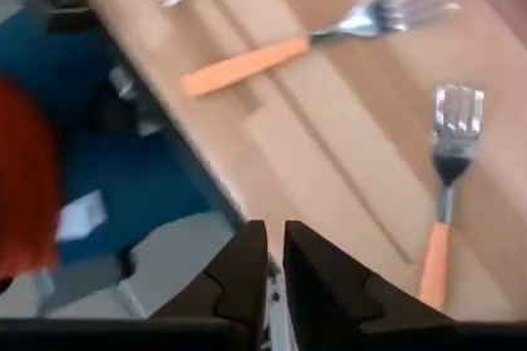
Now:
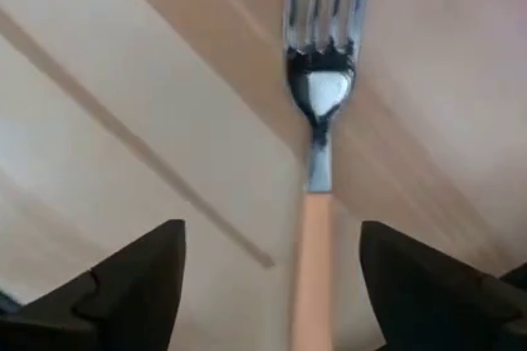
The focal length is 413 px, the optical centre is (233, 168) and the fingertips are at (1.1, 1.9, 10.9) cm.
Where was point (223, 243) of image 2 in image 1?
[385, 244]
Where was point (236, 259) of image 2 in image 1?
[391, 255]
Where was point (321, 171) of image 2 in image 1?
[445, 212]
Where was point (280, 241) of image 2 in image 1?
[417, 249]
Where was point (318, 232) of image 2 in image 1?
[441, 248]
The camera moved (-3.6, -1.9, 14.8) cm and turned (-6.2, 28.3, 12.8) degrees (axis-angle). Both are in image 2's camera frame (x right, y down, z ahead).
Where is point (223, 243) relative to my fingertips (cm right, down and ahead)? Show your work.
Match in image 1: (385, 244)
Lens distortion: small
Without the rotation = (385, 244) rotated by (6.2, -28.3, -12.8) degrees = (182, 184)
Disparity in y = 184 - 243 = -59 px
Pixels from centre = 184 - 168 = 16 px
Depth = (focal length * move down - pixels from centre * move ahead) / disparity = (413 * (-1.9) - 16 * 14.8) / (-59) = (-784.7 - 236.8) / (-59) = -1021.5 / (-59) = 17.3 cm
Right of the camera = (x - centre x) * depth / focal length = (223 - 233) * 17.3 / 413 = -0.4 cm
Down from the camera = (y - centre y) * depth / focal length = (243 - 168) * 17.3 / 413 = 3.1 cm
From the fingertips = (right, down, depth) - fingertips = (-0.4, 3.1, 17.3) - (1.1, 1.9, 10.9) = (-1.5, 1.2, 6.4) cm
Between the fingers? no
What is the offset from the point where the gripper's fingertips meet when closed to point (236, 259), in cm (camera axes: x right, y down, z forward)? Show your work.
Match in image 1: (391, 255)
Lens distortion: small
Without the rotation = (391, 255) rotated by (6.2, -28.3, -12.8) degrees = (190, 192)
Disparity in y = 192 - 259 = -67 px
Pixels from centre = 192 - 168 = 24 px
Depth = (focal length * move down - pixels from centre * move ahead) / disparity = (413 * (-1.9) - 24 * 14.8) / (-67) = (-784.7 - 355.2) / (-67) = -1139.9 / (-67) = 17.0 cm
Right of the camera = (x - centre x) * depth / focal length = (236 - 233) * 17.0 / 413 = 0.1 cm
Down from the camera = (y - centre y) * depth / focal length = (259 - 168) * 17.0 / 413 = 3.7 cm
From the fingertips = (right, down, depth) - fingertips = (0.1, 3.7, 17.0) - (1.1, 1.9, 10.9) = (-1.0, 1.8, 6.1) cm
Between the fingers? no
